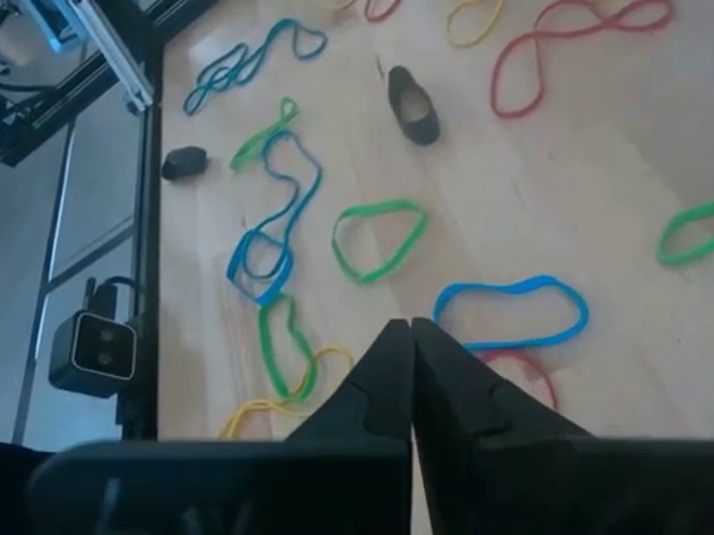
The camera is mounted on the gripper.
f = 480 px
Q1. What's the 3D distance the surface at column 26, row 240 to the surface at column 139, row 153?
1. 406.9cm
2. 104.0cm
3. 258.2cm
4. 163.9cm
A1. 3.

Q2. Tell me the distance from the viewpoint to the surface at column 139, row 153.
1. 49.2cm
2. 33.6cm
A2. 1.

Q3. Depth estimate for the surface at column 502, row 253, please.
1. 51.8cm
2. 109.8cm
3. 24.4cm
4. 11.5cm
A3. 3.

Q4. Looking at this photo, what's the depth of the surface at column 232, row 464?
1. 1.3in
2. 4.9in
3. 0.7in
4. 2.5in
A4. 1.

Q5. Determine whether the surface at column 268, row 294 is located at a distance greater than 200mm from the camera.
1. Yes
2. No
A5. 1.

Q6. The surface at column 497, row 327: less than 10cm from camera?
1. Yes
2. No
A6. 2.

